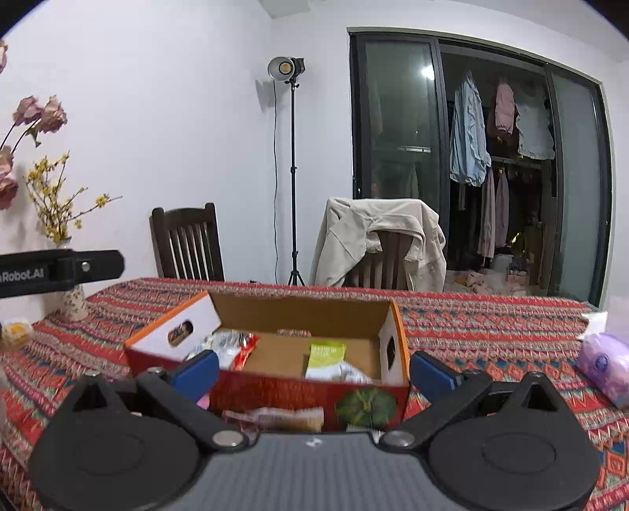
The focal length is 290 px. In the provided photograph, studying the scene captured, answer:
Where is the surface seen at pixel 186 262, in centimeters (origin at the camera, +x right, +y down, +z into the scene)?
(-51.1, -8.5, 107.9)

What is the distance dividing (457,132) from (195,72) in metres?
2.173

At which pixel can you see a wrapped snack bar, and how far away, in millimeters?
(283,418), 222 millimeters

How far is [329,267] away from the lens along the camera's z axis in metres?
1.226

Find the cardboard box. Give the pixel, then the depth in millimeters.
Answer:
(275, 389), 260 millimeters

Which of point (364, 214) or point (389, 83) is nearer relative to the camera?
point (364, 214)

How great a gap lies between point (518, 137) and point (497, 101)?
0.526 m

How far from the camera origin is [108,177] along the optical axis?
0.687 metres

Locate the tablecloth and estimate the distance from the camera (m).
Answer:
(491, 338), 0.445 m

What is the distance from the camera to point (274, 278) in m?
1.983

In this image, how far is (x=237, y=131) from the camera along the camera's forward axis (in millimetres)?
1422

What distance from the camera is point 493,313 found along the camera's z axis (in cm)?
55.0

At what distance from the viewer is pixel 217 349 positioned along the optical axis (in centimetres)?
36.9

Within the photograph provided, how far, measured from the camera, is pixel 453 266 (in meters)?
3.098

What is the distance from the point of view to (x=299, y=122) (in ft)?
5.683

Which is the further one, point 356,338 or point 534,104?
point 534,104

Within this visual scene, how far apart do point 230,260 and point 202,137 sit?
636 millimetres

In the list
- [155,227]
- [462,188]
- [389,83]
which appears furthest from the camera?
[462,188]

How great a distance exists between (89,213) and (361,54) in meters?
2.042

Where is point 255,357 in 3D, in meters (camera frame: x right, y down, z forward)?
(-0.089, 0.108, 0.420)
